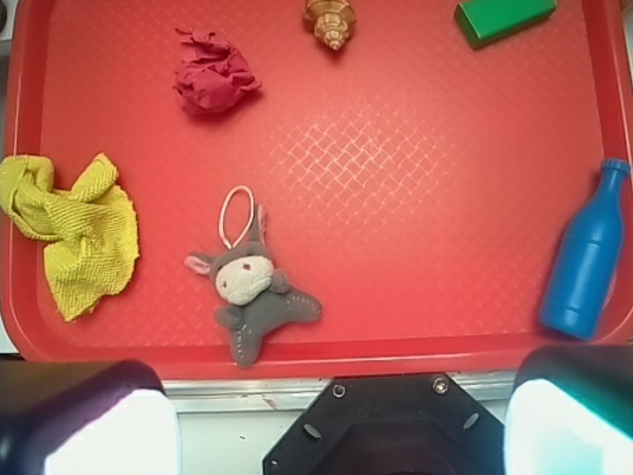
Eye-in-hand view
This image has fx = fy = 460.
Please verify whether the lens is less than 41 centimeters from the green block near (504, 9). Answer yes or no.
yes
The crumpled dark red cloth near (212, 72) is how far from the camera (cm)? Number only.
27.9
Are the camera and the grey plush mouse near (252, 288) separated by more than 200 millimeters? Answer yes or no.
yes
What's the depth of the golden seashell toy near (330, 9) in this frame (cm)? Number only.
28.6
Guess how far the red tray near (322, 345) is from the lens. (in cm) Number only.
28.1
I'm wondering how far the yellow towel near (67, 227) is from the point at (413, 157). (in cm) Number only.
21.9
